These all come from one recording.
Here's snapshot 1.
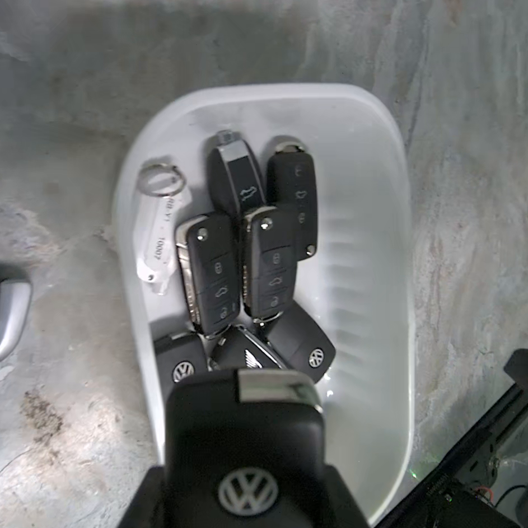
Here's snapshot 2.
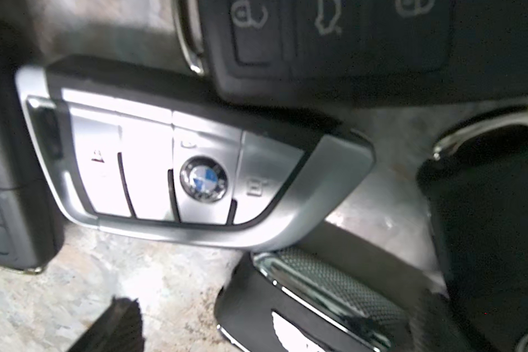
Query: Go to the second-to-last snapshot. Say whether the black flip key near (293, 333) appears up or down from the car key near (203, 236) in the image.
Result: down
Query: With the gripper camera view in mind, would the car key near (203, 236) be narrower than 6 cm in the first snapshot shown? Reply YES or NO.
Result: YES
